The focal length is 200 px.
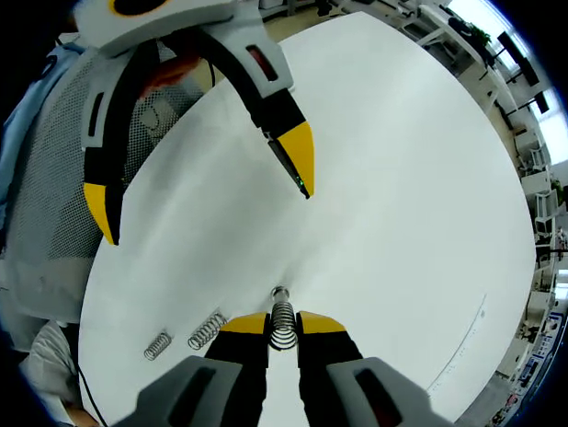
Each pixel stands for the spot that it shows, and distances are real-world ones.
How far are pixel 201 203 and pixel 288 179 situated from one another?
0.295 ft

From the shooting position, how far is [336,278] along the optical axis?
181mm

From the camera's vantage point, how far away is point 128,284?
0.165 m

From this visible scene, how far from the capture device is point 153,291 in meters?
0.167

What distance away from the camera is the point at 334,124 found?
202 mm

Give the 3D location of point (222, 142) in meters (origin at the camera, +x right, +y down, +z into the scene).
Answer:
(-0.065, -0.077, 0.192)

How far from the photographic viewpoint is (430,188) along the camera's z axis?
0.662 feet

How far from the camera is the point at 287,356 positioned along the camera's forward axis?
0.168 meters

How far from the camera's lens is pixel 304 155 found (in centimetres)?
11.4

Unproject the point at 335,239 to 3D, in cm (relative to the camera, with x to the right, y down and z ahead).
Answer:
(5.0, 2.6, 18.6)

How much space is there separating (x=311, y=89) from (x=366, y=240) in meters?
0.192

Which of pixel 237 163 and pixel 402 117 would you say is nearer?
pixel 237 163

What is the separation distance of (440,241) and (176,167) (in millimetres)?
336

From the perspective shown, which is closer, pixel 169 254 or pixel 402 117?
pixel 169 254

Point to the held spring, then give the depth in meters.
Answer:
[282,324], 0.098 meters

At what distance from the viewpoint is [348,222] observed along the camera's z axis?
0.189 metres

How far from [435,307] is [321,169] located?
243mm
